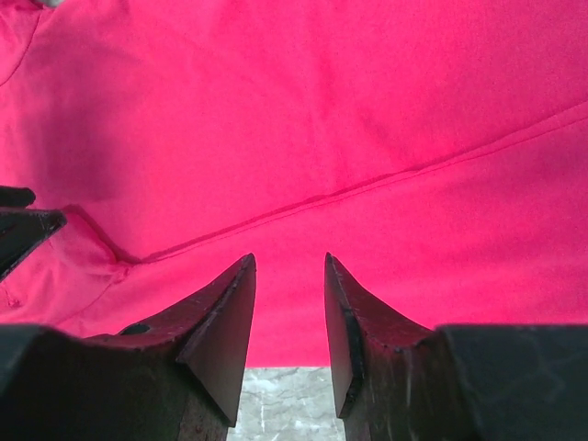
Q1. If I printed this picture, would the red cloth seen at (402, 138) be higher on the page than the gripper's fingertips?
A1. Yes.

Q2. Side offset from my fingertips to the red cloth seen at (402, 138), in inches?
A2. Just about 2.5in right.

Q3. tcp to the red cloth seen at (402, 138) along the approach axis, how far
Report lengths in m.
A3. Close to 0.091m.

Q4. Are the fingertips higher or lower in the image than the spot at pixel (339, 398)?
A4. The fingertips are higher in the image.

